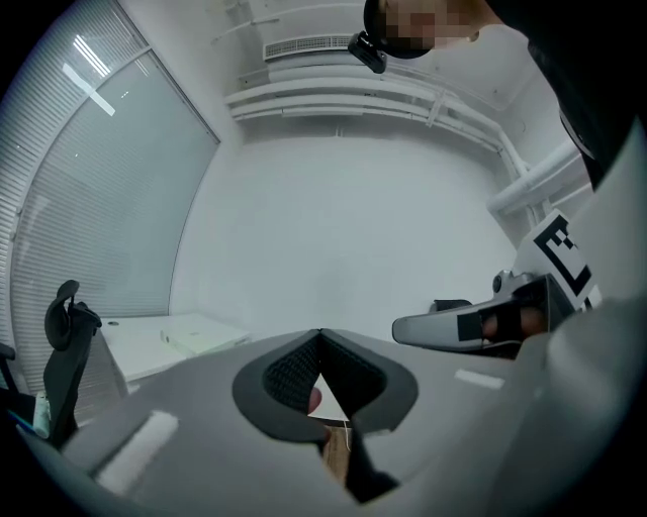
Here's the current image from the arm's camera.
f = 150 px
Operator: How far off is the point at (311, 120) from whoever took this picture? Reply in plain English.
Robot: About 140.0 centimeters.
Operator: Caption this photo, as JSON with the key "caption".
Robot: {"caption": "Fisheye view past a grey gripper with black jaws in a white room with pipes near the ceiling"}
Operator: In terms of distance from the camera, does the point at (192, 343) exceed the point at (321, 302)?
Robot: nope
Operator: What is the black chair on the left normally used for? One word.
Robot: Sitting
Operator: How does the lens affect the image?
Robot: Strong fisheye distortion, dark corners
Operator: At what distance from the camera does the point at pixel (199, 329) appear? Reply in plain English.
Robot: Depth: 68.4 centimeters.
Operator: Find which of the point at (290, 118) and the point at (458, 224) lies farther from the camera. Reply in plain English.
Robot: That would be the point at (290, 118).
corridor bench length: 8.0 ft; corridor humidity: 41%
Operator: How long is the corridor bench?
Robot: The corridor bench is 8.0 ft long.
